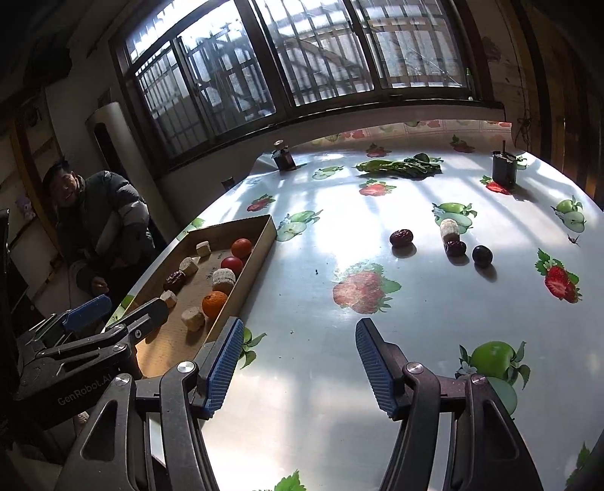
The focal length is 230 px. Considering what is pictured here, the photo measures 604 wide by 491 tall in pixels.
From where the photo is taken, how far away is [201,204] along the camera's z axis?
1.84 m

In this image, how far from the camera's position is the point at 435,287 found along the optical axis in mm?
213

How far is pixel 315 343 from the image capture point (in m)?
0.21

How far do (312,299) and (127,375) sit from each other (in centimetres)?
21.2

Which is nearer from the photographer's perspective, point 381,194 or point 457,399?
point 457,399

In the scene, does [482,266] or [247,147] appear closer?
[482,266]

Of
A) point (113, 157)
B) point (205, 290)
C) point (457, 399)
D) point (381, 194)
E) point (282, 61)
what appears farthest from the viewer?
point (113, 157)

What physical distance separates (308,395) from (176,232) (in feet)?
7.04

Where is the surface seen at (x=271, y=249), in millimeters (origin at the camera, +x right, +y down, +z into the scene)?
(-43, -18, 365)

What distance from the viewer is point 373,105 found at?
1016 millimetres

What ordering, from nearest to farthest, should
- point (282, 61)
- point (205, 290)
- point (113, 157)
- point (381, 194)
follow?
point (205, 290) < point (381, 194) < point (282, 61) < point (113, 157)

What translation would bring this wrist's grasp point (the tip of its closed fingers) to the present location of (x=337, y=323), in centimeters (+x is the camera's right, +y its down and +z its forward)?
(3.7, 2.5, 9.4)

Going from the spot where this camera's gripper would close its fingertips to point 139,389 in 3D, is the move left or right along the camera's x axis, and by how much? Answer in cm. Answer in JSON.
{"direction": "left", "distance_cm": 6.0}

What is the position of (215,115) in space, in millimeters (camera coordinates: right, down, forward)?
(-638, -1124, 1449)

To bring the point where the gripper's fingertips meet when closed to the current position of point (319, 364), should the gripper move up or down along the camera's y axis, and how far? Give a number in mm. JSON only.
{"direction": "down", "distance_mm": 57}

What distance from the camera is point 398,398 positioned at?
0.211ft

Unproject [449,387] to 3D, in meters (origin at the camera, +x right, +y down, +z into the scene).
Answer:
(0.056, 0.047, 0.063)

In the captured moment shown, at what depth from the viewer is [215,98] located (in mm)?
1343

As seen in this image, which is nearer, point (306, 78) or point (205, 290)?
point (205, 290)

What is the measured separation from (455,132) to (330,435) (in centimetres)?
75.5

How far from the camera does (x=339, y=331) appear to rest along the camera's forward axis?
8.46 inches

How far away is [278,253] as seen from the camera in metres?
0.35

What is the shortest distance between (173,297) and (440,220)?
0.42 meters

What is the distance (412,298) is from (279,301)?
150 millimetres

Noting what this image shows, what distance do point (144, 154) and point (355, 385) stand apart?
2.27 meters

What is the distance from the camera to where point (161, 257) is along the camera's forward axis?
1.406ft

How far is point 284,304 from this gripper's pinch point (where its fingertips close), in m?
0.14
